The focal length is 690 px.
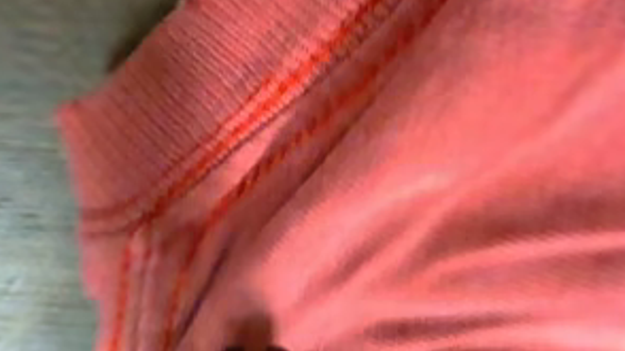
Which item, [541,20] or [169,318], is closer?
[541,20]

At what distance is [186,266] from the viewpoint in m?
0.099

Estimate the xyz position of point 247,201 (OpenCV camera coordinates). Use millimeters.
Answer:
(-9, 3, 94)

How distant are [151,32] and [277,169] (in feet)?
0.079

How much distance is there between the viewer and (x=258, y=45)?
8.4 centimetres

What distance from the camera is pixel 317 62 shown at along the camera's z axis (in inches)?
3.35

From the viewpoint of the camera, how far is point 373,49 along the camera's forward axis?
84 millimetres

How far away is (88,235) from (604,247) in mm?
71

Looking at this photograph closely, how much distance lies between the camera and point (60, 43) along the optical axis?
0.087 m

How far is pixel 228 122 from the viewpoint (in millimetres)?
89

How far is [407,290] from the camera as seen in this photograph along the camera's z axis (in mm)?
98

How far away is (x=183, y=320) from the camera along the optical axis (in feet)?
0.336

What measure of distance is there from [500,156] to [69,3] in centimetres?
5.8

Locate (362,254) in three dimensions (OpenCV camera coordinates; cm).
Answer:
(0.7, 1.1, 9.5)

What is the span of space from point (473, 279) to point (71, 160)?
2.27 inches

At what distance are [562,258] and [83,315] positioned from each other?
71 millimetres

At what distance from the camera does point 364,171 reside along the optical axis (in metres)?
0.089

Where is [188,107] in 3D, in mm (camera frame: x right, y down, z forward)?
(-16, -9, 88)

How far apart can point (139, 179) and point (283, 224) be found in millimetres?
21
